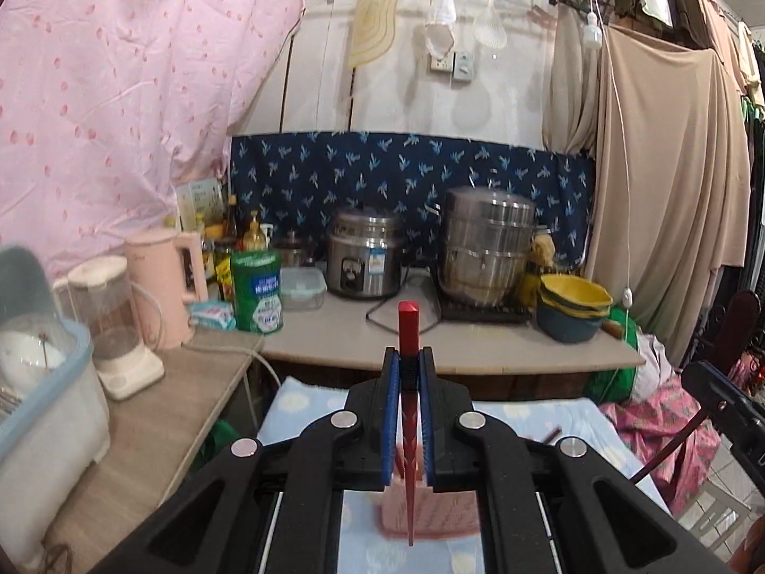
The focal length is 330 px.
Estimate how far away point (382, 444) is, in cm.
7.1
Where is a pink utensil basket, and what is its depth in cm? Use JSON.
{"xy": [445, 511], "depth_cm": 30.8}
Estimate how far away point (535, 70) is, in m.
1.135
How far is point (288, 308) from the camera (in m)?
0.866
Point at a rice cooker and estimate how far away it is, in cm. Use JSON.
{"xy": [365, 261], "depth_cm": 94.2}
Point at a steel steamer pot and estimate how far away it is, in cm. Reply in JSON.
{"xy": [487, 250], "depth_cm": 85.8}
